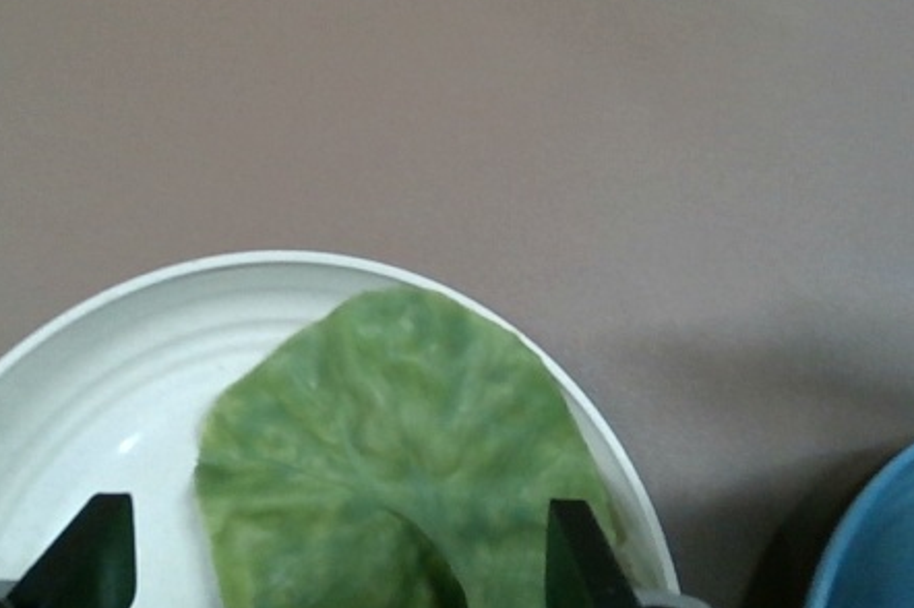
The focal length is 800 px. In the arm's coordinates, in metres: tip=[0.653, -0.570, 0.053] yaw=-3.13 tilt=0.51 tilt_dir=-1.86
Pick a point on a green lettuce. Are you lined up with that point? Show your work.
Green lettuce: at (381, 466)
Where the gripper would land: (323, 552)
Error right in the picture ≈ 0.014 m
Error up in the picture ≈ 0.021 m
Picture right, in the arm's axes = (cos(yaw), sin(yaw)) = (cos(-3.13), sin(-3.13)) = (-1.000, -0.012)
Picture up, in the arm's axes = (-sin(yaw), cos(yaw)) = (0.012, -1.000)
Move = error right * picture right + error up * picture up = 0.014 * (-1.000, -0.012) + 0.021 * (0.012, -1.000) = (-0.014, -0.021) m
New position = tip + move = (0.653, -0.570) + (-0.014, -0.021) = (0.639, -0.591) m
Length of the move = sqrt((-0.014)^2 + (-0.021)^2) = 0.025 m
Lined up (within 0.02 m)? 0.025 >= 0.02, so no
